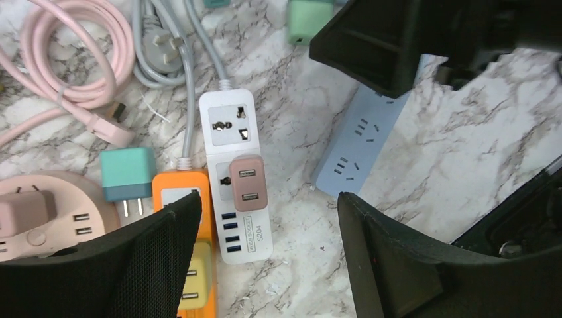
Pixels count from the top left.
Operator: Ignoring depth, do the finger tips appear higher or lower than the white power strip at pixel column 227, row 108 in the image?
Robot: In the image, the finger tips appear lower than the white power strip at pixel column 227, row 108.
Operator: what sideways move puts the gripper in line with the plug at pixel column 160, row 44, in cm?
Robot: Should be 9.4 cm left.
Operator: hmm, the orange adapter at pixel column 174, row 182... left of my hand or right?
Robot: Left, no doubt.
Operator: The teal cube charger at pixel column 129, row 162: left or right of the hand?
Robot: Hmm, left.
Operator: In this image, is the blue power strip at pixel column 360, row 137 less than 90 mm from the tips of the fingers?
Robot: nope
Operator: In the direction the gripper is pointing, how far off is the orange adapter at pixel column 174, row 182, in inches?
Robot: Roughly 2.6 in.
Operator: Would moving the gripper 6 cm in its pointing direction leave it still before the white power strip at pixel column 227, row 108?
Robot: yep
